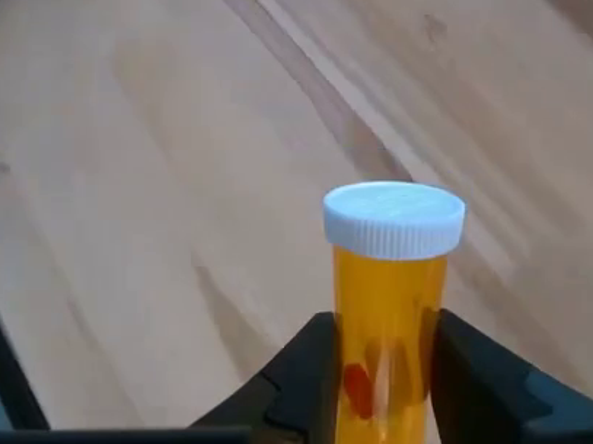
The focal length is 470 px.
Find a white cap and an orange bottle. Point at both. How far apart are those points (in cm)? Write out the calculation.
White cap: pixel (395, 219), depth ≈ 8.1 cm
Orange bottle: pixel (391, 337), depth ≈ 8.8 cm
Gap across the image ≈ 2.2 cm
Depth gap = 8.8 - 8.1 = 0.7 cm
Distance = √(gap across the image² + depth gap²) = √(2.2² + 0.7²) = 2.3 cm
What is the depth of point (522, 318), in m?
0.183
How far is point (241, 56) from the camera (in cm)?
23.6
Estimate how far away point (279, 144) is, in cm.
22.4
